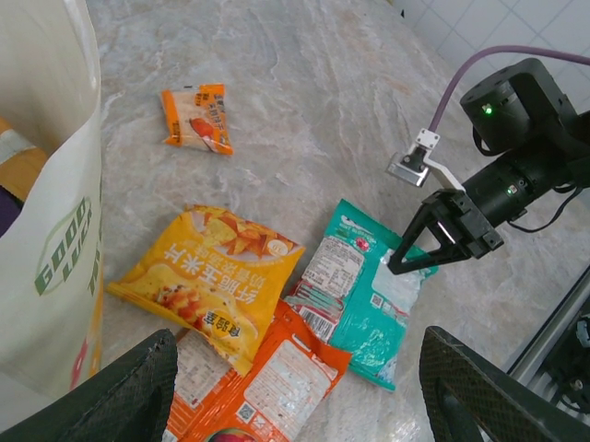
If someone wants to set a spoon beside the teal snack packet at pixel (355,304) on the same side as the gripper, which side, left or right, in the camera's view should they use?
left
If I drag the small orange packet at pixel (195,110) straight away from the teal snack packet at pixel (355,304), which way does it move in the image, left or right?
left
